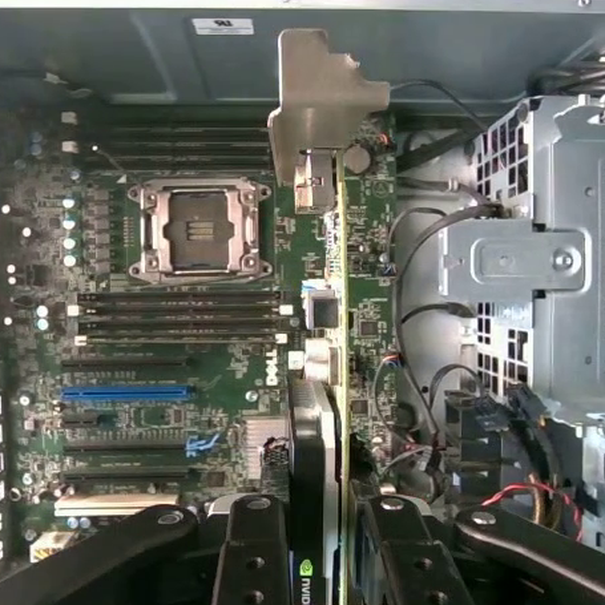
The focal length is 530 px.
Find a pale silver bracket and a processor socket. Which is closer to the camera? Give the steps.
Pale silver bracket: at (327, 99), depth ≈ 12.5 cm
Processor socket: at (197, 221), depth ≈ 37.6 cm
Depths: 12.5 < 37.6
Closer: pale silver bracket
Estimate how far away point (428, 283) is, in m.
0.394
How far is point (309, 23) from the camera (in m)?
0.253
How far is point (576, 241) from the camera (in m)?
0.307
